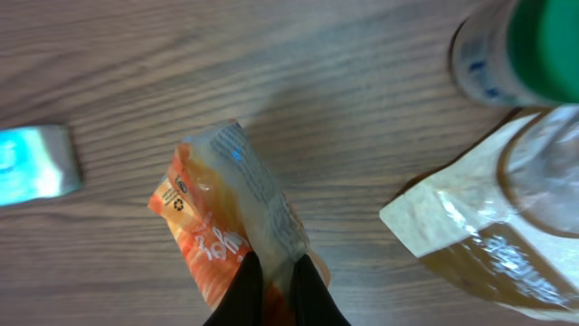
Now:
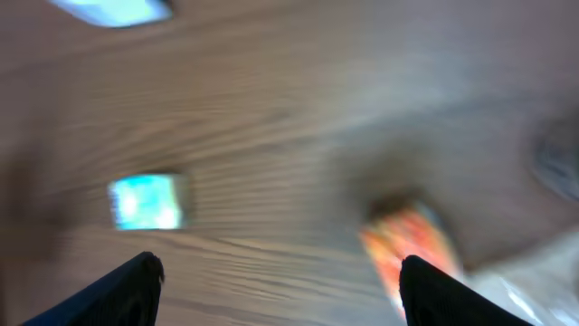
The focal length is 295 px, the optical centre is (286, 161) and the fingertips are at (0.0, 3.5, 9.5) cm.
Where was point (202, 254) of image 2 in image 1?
[106, 223]
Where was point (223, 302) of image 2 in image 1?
[139, 275]
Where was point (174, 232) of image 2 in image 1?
[64, 202]
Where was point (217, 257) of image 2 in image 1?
[125, 224]
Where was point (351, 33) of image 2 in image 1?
out of view
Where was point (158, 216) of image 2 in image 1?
[38, 180]
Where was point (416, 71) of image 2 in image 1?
out of view
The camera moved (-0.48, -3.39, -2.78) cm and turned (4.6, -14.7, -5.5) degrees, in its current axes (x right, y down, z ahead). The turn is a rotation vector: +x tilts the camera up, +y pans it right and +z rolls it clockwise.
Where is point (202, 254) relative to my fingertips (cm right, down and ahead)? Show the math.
In image 1: (106, 223)
Lens distortion: small
Without the rotation = (106, 223) rotated by (-4.6, 14.7, 5.5) degrees = (190, 227)
Disparity in y = 227 − 254 = -27 px
Pixels from centre = 227 − 161 = 66 px
Depth = (focal length × move down − pixels from centre × move ahead) ÷ disparity = (295 × (-3.39) − 66 × (-2.78)) ÷ (-27) = (-1000.05 − (-183.48)) ÷ (-27) = -816.57 ÷ (-27) = 30.2 cm
Right of the camera = (x − centre x) × depth ÷ focal length = (202 − 286) × 30.2 ÷ 295 = -8.6 cm
Down from the camera = (y − centre y) × depth ÷ focal length = (254 − 161) × 30.2 ÷ 295 = 9.5 cm
Offset = (right, down, depth) − fingertips = (-8.6, 9.5, 30.2) − (0.0, 3.5, 9.5) = (-8.6, 6.0, 20.7) cm
Would closing now pinch that exact spot? no
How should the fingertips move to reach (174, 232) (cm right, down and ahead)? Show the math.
In image 1: (64, 202)
Lens distortion: small
Without the rotation = (64, 202) rotated by (-4.6, 14.7, 5.5) degrees = (160, 204)
Disparity in y = 204 − 232 = -28 px
Pixels from centre = 204 − 161 = 43 px
Depth = (focal length × move down − pixels from centre × move ahead) ÷ disparity = (295 × (-3.39) − 43 × (-2.78)) ÷ (-28) = (-1000.05 − (-119.54)) ÷ (-28) = -880.51 ÷ (-28) = 31.4 cm
Right of the camera ≈ -12.1 cm
Down from the camera ≈ 7.6 cm
Offset = (right, down, depth) − fingertips = (-12.1, 7.6, 31.4) − (0.0, 3.5, 9.5) = (-12.1, 4.1, 21.9) cm
Would closing now pinch that exact spot? no
